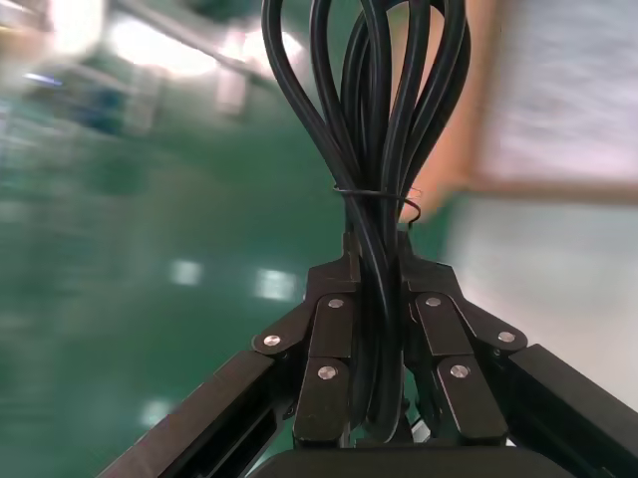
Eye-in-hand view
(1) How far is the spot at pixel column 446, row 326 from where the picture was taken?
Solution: 0.105 m or so.
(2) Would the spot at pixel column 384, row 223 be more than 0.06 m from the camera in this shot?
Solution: yes
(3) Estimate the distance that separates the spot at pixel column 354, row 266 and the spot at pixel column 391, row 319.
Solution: They're about 0.020 m apart.
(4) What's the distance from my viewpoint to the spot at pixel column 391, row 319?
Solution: It's roughly 0.131 m from the lens.
